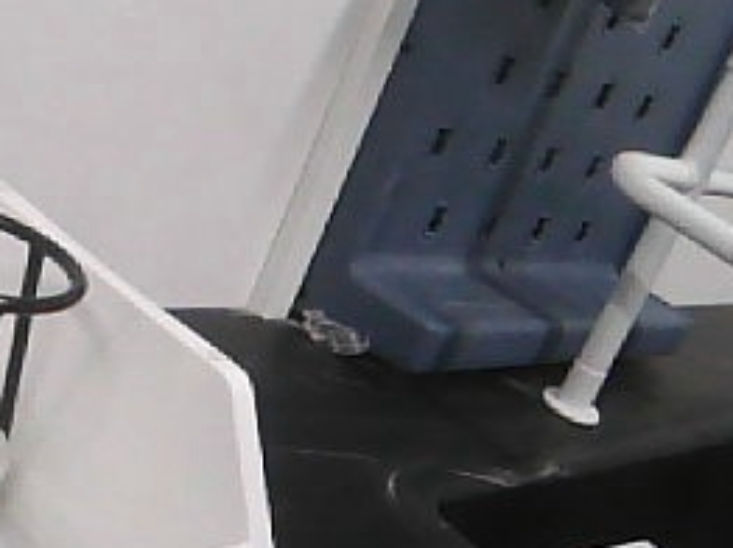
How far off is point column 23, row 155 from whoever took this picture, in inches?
It's 28.3in away.

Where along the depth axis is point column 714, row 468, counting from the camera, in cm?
102.9cm from the camera.

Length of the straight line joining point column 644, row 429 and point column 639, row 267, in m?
~0.140m

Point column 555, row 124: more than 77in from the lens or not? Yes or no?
No

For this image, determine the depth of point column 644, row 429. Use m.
I'd say 0.998m.

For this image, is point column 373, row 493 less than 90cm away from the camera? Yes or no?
Yes

